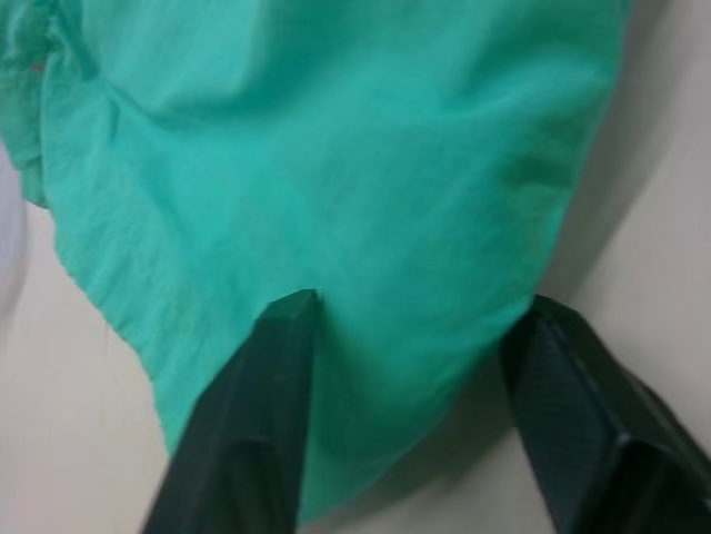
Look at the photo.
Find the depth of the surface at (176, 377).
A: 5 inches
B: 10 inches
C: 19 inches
A: 5 inches

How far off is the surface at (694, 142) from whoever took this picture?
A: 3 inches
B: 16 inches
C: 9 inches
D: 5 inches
A: 3 inches

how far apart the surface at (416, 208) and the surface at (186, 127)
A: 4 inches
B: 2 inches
A: 4 inches

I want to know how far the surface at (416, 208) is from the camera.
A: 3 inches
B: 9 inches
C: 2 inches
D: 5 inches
A: 3 inches

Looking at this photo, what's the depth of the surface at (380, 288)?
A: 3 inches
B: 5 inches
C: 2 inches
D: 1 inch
A: 3 inches

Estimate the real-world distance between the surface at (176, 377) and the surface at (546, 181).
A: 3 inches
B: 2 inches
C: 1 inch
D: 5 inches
D: 5 inches

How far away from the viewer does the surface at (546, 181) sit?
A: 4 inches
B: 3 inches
B: 3 inches

